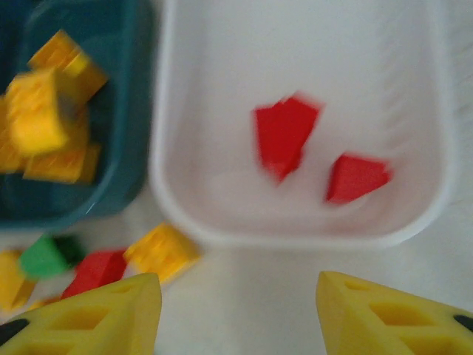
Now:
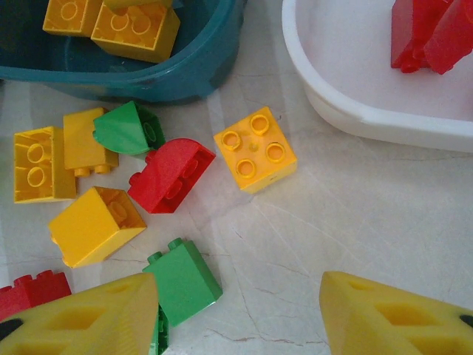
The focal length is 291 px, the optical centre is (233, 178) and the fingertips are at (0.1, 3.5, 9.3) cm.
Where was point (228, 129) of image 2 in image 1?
[135, 243]
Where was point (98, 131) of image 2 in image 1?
[25, 262]
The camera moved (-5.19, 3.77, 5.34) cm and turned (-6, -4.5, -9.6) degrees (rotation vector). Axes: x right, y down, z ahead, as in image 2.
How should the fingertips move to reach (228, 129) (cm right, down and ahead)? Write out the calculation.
Match in image 1: (135, 243)
Lens distortion: small
Without the rotation = (135, 243) rotated by (6, 4.5, 9.6) degrees = (154, 196)
Shift in x = 154 − 228 = -74 px
Pixels from centre = 154 − 233 = -79 px
Depth = (focal length × move right − pixels from centre × move ahead) ÷ shift = (291 × (-5.19) − (-79) × 5.34) ÷ (-74) = (-1510.29 − (-421.86)) ÷ (-74) = -1088.43 ÷ (-74) = 14.7 cm
Right of the camera = (x − centre x) × depth ÷ focal length = (228 − 233) × 14.7 ÷ 291 = -0.3 cm
Down from the camera = (y − centre y) × depth ÷ focal length = (129 − 178) × 14.7 ÷ 291 = -2.5 cm
Offset = (right, down, depth) − fingertips = (-0.3, -2.5, 14.7) − (0.1, 3.5, 9.3) = (-0.4, -6.0, 5.4) cm
Would the fingertips close on that exact spot? no
